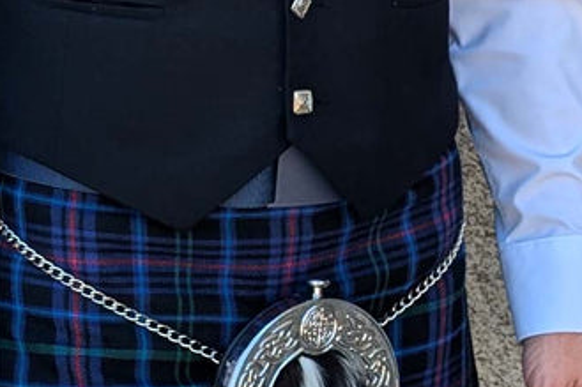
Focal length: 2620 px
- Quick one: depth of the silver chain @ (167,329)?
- About 2.06 meters
